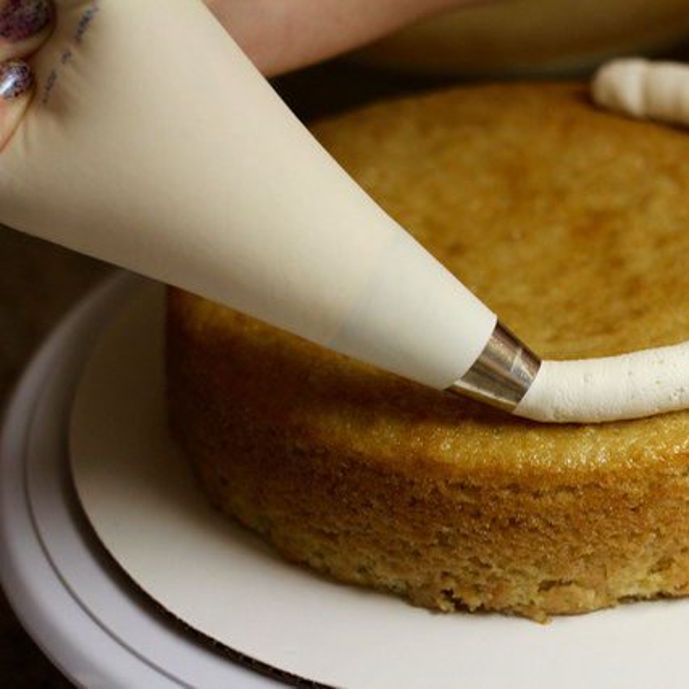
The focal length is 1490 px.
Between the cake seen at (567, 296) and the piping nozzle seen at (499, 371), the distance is 60 millimetres.
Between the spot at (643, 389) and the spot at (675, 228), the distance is 85 millimetres.
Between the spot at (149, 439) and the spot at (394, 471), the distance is 101 millimetres.
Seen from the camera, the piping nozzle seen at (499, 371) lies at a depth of 362 millimetres.
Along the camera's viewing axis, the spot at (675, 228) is 438 millimetres out.
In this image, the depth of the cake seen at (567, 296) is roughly 415 millimetres.
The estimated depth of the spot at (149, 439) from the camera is 438 millimetres.
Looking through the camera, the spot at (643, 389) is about 368 millimetres away.
